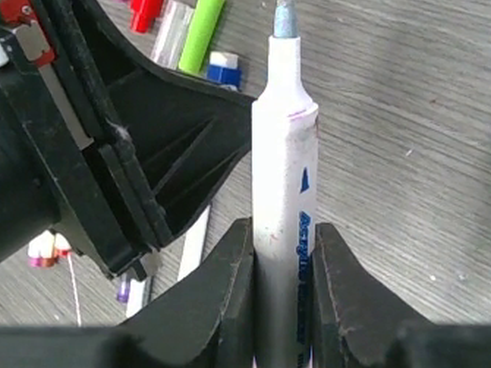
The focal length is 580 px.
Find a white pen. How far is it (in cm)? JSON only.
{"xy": [286, 140], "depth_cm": 10.4}
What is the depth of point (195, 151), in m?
0.220
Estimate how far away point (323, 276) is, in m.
0.102
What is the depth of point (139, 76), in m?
0.187
